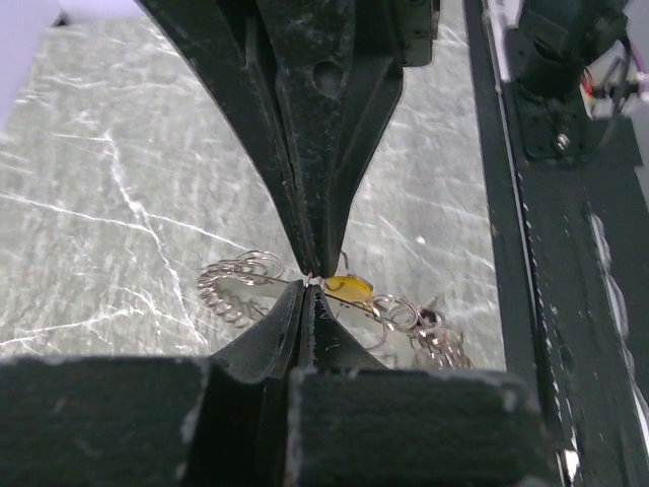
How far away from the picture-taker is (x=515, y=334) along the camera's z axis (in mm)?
379

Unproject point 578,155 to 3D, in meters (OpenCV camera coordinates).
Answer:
(0.277, -0.098, 0.427)

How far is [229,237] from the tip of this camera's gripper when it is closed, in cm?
33.9

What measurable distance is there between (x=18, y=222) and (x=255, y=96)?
0.594 meters

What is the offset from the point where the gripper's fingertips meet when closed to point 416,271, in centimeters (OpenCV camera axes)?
(10.3, 0.9, 26.7)

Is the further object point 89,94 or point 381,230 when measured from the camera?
point 89,94

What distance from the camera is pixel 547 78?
1.404ft

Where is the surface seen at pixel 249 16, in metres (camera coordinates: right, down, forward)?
(-0.016, -0.051, 0.088)

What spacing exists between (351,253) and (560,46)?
280mm

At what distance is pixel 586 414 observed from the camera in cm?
34.0

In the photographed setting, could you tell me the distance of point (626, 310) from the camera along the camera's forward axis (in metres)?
0.363

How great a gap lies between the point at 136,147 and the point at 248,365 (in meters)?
0.561

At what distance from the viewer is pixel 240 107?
10.3 cm

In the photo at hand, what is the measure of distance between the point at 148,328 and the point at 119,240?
127mm

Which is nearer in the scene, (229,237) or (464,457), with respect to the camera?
(464,457)

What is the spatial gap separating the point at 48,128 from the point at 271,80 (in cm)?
66.1

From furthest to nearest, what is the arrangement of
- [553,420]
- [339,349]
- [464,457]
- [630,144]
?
[630,144] → [553,420] → [339,349] → [464,457]

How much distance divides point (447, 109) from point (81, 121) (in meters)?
0.529

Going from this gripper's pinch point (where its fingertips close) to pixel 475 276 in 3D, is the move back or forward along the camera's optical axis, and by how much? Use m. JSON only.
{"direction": "forward", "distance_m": 0.254}

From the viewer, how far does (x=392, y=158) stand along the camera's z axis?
0.473 m

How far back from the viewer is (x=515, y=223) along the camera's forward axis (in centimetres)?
42.4

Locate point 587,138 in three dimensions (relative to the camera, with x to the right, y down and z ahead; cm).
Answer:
(28.8, -11.7, 42.8)

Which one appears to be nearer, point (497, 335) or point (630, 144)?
point (497, 335)

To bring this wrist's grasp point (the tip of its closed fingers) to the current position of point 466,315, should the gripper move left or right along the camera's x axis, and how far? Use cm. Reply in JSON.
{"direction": "right", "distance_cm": 14.8}

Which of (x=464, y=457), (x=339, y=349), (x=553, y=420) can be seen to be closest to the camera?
(x=464, y=457)

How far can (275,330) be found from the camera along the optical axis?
0.320 ft

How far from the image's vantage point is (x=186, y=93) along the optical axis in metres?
0.576
